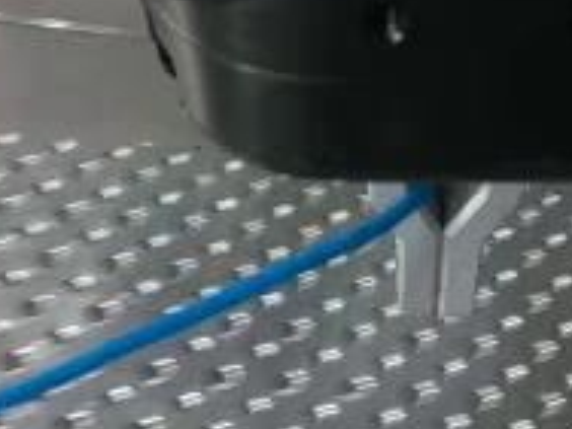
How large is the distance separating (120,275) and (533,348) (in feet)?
0.448

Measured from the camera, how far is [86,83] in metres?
0.367

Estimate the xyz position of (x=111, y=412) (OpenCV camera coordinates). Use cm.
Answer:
(-5.0, 5.7, 27.0)

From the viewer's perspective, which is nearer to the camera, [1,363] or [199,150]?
[1,363]

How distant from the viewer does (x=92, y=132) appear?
34.8 centimetres

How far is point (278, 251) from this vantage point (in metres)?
0.313

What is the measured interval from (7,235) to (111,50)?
0.103 meters

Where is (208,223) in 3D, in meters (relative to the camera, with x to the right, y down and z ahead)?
(-0.027, 0.003, 0.321)

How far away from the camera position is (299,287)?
1.001 feet

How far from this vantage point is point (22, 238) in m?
0.311

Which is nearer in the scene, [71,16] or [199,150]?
[199,150]

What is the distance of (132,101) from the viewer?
14.22 inches

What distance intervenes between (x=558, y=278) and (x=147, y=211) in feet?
0.474

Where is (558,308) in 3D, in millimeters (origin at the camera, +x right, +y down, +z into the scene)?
(92, 32, 305)

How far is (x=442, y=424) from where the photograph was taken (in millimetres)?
273

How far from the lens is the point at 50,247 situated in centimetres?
30.8

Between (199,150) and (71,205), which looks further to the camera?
(199,150)

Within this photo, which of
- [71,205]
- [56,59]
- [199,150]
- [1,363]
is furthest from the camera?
[56,59]

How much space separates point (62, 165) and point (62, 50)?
6.5cm

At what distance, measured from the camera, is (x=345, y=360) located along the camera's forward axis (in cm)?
28.6

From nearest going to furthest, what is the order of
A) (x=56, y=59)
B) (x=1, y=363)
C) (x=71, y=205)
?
(x=1, y=363) < (x=71, y=205) < (x=56, y=59)

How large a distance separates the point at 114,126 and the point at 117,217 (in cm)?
4.7
